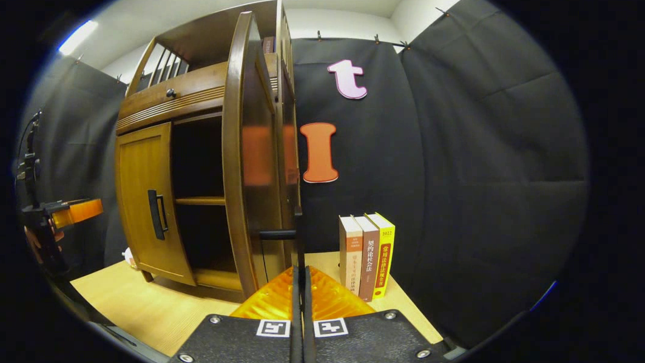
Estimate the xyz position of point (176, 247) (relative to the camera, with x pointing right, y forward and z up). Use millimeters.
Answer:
(-405, 406, -221)

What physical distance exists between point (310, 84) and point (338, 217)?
0.813 metres

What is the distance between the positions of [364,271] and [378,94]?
975 mm

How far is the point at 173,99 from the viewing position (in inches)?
14.59

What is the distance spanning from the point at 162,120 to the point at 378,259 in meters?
0.749

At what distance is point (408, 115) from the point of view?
3.172 feet

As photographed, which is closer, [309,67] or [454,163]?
[454,163]

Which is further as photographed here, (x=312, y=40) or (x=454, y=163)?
(x=312, y=40)

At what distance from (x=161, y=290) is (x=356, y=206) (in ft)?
3.269

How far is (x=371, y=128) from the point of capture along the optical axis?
0.967 m

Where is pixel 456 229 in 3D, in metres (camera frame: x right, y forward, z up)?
(0.660, 0.754, -0.263)

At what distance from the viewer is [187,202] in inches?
16.20

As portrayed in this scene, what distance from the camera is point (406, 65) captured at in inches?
38.79

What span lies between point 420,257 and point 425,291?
0.819 feet

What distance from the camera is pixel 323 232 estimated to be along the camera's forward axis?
984 millimetres

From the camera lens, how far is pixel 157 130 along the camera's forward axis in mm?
372

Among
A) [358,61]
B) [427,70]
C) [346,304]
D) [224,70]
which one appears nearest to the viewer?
[346,304]

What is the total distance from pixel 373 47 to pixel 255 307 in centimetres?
143.6

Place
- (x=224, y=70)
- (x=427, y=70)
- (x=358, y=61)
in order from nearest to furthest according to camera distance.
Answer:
(x=224, y=70) < (x=427, y=70) < (x=358, y=61)

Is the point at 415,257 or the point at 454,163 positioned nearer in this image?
the point at 454,163

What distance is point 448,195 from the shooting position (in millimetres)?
827

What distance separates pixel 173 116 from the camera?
1.220 ft

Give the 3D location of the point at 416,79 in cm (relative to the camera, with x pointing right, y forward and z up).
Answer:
(60.8, 94.2, 69.9)
